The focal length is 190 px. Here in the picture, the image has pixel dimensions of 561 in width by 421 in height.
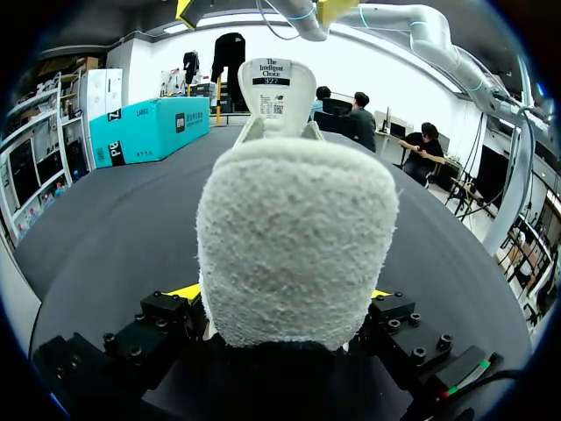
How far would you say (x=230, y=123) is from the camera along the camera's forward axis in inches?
112.96

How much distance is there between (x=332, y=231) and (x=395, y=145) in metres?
3.860

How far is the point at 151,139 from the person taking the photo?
33.5 cm

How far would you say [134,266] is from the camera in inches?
5.05

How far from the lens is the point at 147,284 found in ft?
0.384

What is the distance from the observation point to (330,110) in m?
1.471

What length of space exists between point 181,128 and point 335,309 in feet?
1.851

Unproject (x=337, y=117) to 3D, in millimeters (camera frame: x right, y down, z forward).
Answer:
(540, -909, 1489)

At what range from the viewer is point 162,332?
0.049m

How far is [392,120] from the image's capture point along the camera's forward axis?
2.632 m

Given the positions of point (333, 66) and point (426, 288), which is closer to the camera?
point (426, 288)

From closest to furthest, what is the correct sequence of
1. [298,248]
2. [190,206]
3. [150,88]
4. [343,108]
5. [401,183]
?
1. [298,248]
2. [190,206]
3. [401,183]
4. [343,108]
5. [150,88]

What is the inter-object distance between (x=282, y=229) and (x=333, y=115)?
1781 millimetres

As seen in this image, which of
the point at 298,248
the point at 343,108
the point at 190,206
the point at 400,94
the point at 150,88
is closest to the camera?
the point at 298,248

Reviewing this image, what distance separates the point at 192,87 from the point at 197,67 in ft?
1.161

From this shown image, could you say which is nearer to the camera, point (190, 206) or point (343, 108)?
point (190, 206)

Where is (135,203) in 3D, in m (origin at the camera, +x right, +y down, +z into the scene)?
(-0.210, -0.016, 0.211)

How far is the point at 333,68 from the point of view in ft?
7.666

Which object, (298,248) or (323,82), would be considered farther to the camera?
(323,82)

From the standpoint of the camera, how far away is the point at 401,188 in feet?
1.140

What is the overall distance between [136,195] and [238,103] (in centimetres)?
249.5

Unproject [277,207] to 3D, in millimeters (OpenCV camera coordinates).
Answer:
(0, -2, 43)

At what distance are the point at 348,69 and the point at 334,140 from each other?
2.910 metres
